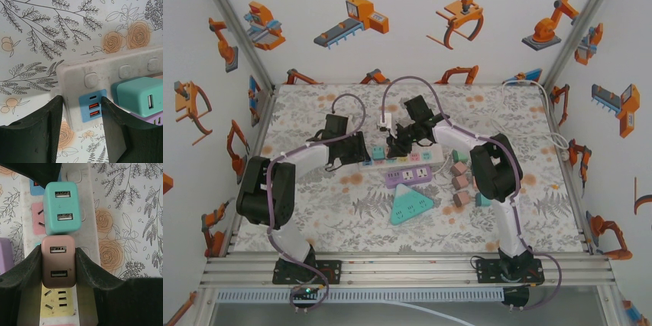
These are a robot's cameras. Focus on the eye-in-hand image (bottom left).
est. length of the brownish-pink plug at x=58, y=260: 0.039 m
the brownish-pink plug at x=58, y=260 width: 0.020 m
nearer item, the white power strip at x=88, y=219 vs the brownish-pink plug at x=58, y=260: the brownish-pink plug
